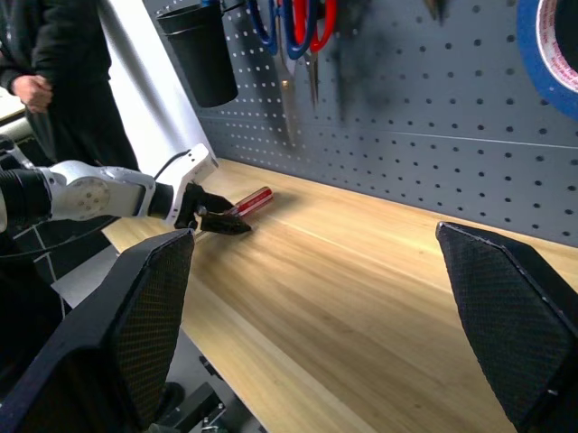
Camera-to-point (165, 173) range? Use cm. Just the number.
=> 48.1
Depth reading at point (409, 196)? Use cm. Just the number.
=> 46.5
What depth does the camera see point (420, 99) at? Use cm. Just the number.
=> 36.8
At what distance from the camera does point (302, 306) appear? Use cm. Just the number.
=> 37.5
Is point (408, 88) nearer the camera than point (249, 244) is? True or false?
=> true
